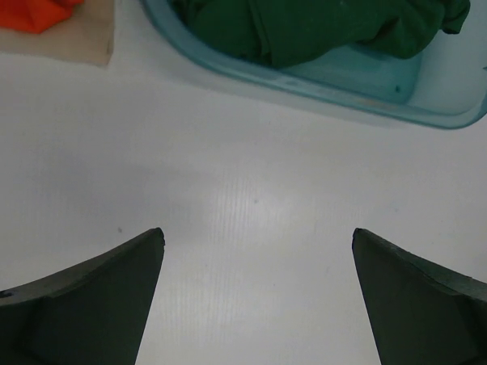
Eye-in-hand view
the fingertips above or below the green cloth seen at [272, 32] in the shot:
below
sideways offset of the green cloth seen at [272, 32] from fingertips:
right: 11 mm
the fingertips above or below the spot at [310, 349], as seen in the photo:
above
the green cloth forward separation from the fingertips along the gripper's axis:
198 mm
